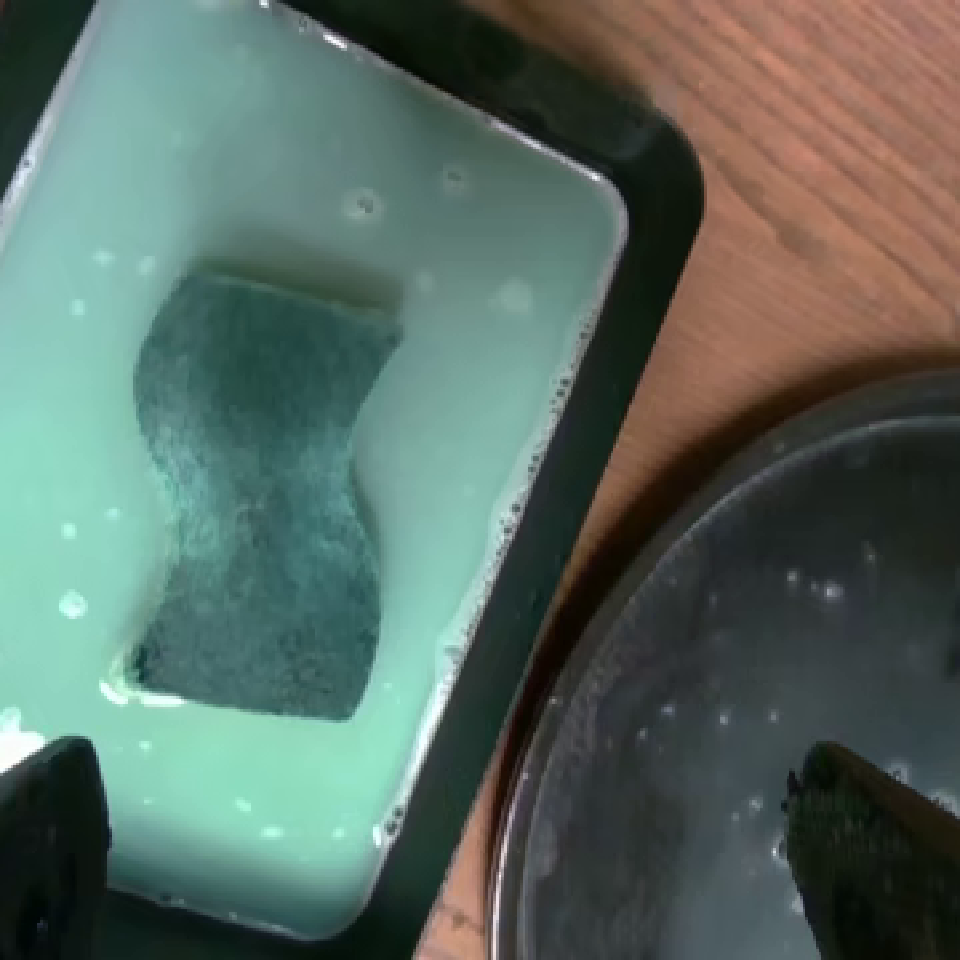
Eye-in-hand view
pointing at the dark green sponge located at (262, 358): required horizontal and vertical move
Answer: Move 4.8 centimetres to the left and 0.1 centimetres up to align with the dark green sponge located at (262, 358).
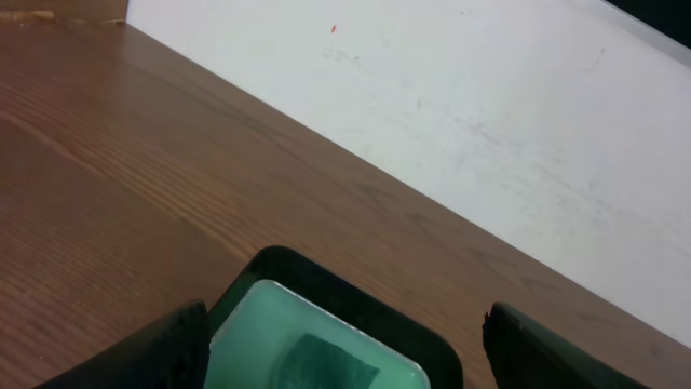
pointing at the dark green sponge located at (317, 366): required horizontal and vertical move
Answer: Move 2.2 centimetres to the left and 15.9 centimetres down to align with the dark green sponge located at (317, 366).
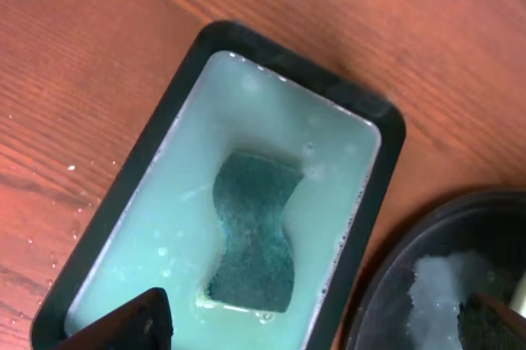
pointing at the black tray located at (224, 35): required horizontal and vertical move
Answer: Move 7.7 centimetres to the left and 4.3 centimetres up to align with the black tray located at (224, 35).
